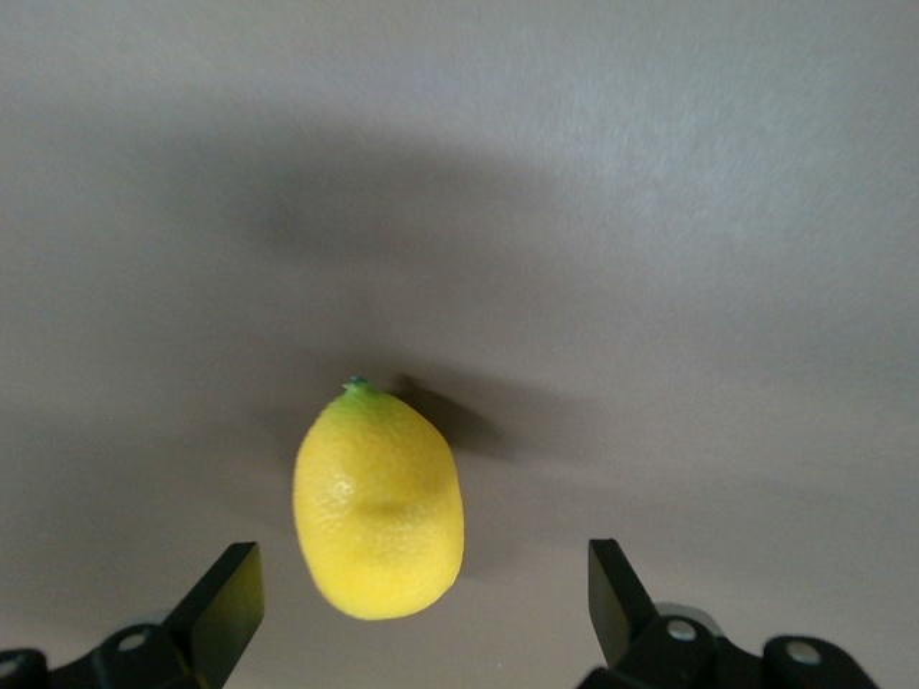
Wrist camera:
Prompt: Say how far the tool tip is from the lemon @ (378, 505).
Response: ~2.3 cm.

